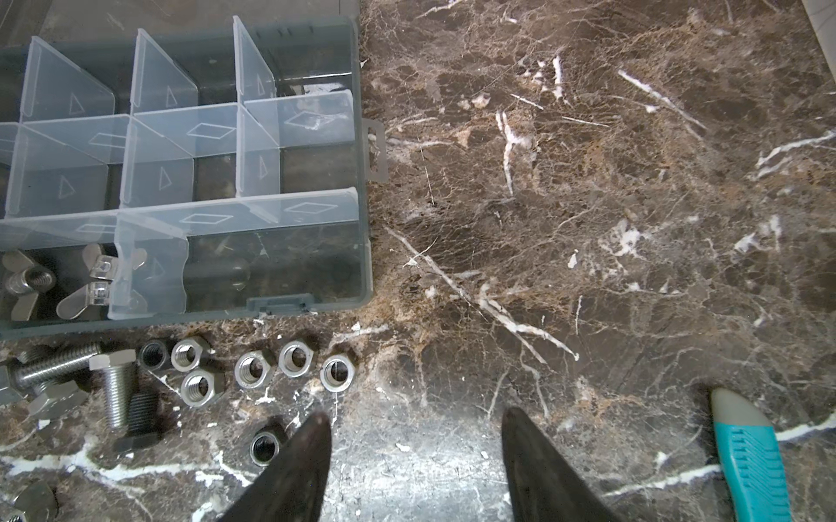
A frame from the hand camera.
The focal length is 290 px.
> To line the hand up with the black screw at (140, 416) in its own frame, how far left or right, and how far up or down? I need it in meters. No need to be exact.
Left by 0.19 m, down by 0.09 m
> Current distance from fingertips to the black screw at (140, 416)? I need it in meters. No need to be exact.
0.22 m
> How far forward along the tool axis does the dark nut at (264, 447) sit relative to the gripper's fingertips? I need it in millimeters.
67 mm
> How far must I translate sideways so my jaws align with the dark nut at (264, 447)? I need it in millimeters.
Left by 105 mm
